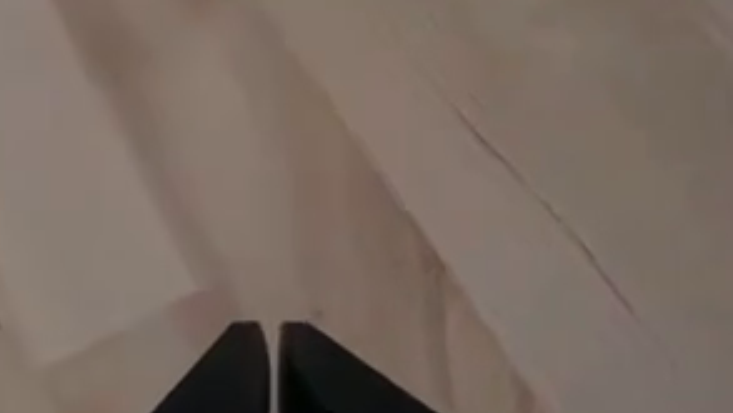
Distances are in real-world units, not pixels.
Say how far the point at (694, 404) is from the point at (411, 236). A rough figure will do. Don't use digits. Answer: three inches
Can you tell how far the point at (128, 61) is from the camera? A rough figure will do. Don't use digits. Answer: eight inches
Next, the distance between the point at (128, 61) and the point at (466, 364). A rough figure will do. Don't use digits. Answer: four inches
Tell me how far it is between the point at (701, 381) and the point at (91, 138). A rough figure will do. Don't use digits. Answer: six inches
